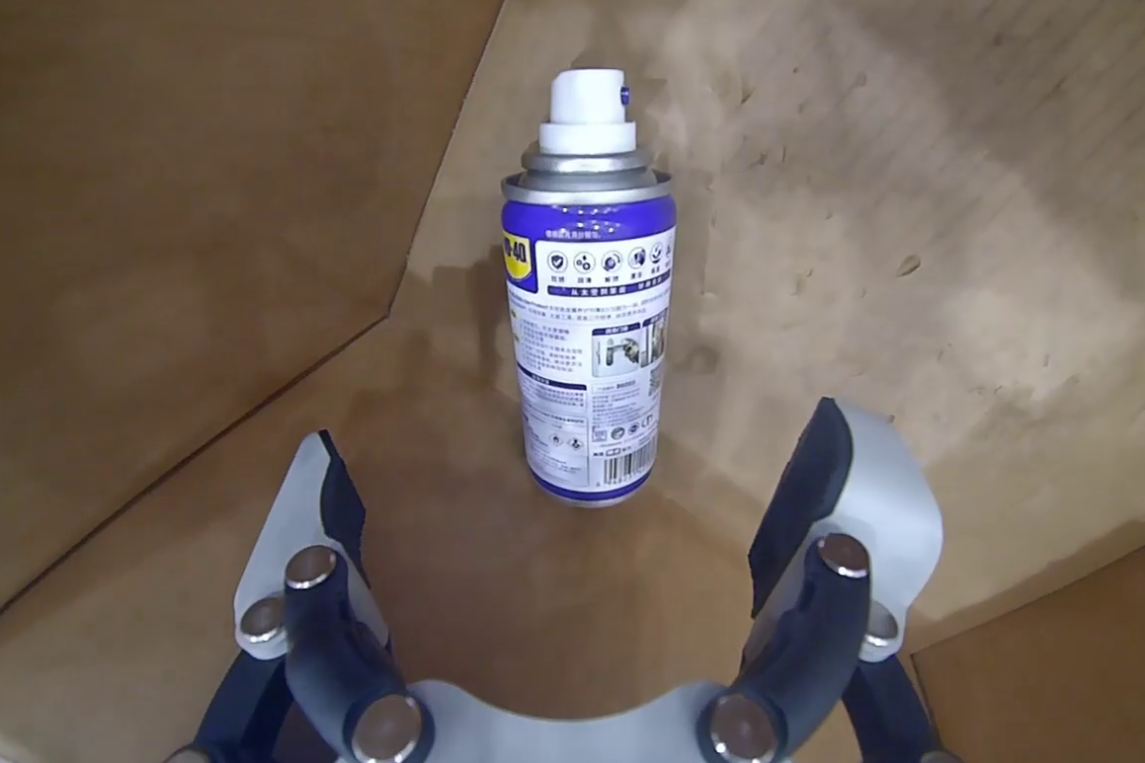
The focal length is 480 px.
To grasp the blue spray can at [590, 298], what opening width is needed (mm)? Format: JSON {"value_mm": 41}
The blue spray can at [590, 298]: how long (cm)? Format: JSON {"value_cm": 11.5}
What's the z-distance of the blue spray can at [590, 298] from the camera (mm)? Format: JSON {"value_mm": 113}
